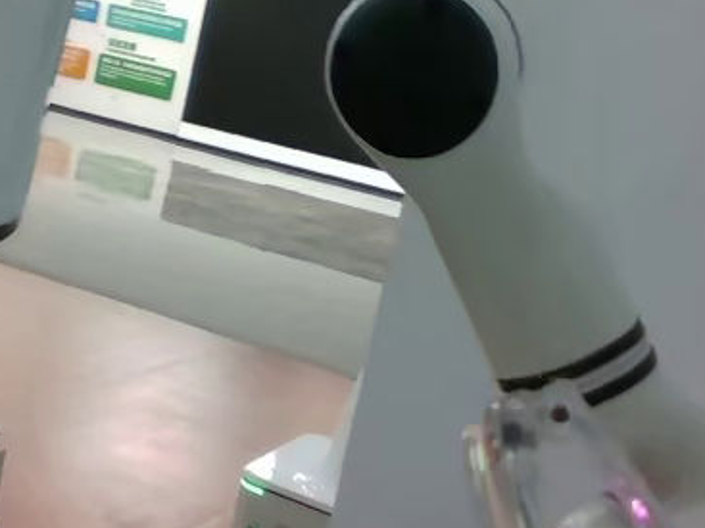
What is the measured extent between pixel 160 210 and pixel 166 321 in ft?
4.757

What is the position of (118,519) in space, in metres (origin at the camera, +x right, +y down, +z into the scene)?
(-0.475, 0.516, 2.368)

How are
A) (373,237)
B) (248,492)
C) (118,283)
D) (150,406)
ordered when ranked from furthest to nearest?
(373,237) > (118,283) > (150,406) > (248,492)

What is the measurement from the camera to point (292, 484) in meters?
2.164

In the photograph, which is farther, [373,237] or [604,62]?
[373,237]

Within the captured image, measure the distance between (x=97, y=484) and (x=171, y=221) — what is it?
2.617 meters

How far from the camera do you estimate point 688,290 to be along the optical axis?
2.288 feet

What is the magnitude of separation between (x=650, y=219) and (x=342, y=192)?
545.6 centimetres

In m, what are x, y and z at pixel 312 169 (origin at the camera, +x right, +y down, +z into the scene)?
(-0.212, -0.499, 6.141)

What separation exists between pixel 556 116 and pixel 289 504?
60.41 inches

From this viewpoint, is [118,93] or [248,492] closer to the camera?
[248,492]

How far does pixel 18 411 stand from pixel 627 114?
7.671 feet

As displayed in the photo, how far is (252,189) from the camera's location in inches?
236.02

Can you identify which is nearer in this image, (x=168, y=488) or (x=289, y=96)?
(x=168, y=488)

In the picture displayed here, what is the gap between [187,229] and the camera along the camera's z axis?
16.387 ft

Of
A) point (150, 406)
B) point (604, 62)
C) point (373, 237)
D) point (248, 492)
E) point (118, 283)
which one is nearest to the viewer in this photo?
point (604, 62)

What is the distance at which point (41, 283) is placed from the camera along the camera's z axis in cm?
392.7

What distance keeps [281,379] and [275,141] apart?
9.003 ft

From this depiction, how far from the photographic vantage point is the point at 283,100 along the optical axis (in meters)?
6.079

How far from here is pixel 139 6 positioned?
594.7cm

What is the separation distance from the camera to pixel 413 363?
78.0 cm

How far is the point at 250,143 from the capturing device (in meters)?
6.124

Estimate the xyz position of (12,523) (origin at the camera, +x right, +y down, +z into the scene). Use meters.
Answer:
(-0.655, 0.499, 2.247)
